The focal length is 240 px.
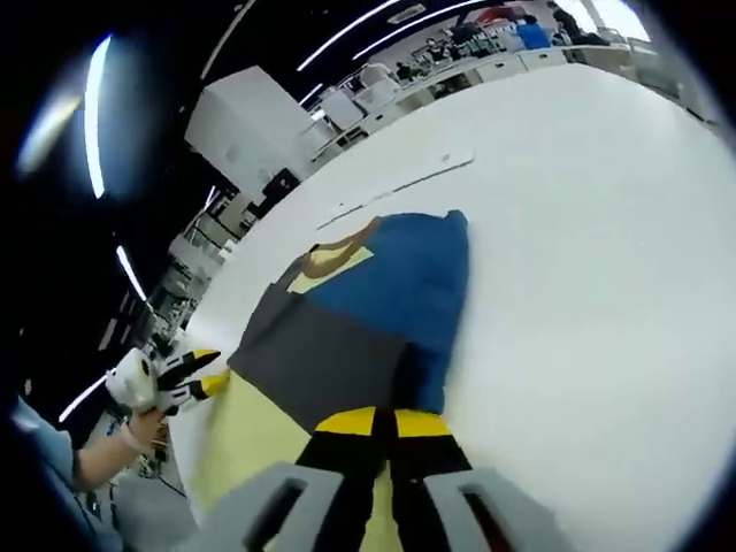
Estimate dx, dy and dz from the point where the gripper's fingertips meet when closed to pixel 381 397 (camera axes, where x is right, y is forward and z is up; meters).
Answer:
(-0.011, 0.004, -0.004)

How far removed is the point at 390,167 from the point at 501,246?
0.310 m

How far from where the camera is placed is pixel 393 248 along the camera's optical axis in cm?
21.3

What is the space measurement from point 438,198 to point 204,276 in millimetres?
6134

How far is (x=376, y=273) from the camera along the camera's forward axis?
0.690 feet

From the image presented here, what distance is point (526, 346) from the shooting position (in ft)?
0.346

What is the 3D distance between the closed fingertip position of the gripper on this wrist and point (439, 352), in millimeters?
32

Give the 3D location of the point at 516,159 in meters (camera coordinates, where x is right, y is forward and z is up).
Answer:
(0.140, 0.193, 0.141)

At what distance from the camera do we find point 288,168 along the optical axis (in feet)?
7.646

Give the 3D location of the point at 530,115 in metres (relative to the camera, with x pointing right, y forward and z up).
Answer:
(0.216, 0.227, 0.261)

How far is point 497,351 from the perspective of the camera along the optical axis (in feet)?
0.376

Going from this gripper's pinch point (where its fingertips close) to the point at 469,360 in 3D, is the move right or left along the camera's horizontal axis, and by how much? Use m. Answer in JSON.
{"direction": "right", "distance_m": 0.036}

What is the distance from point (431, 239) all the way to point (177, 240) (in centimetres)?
635.6

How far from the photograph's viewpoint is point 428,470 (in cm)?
6.0

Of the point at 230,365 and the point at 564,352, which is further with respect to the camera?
the point at 230,365

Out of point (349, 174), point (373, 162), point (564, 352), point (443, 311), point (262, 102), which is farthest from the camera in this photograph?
point (262, 102)

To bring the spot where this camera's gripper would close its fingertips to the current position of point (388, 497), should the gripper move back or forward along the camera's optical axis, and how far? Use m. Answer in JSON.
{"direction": "back", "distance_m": 0.033}

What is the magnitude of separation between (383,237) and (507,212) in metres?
0.122

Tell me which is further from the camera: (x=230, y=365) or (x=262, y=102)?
(x=262, y=102)

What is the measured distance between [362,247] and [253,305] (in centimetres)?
27.5

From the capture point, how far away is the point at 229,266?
3.519 feet

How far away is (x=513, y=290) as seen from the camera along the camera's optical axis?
128 mm

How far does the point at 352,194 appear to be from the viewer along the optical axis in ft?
1.346

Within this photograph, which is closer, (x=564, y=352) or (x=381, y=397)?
(x=564, y=352)

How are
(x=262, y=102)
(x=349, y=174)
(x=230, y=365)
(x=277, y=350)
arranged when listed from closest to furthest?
(x=277, y=350)
(x=230, y=365)
(x=349, y=174)
(x=262, y=102)

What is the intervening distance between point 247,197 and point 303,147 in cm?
105.1

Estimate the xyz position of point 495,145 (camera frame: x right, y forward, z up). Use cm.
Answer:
(14.0, 23.2, 18.4)
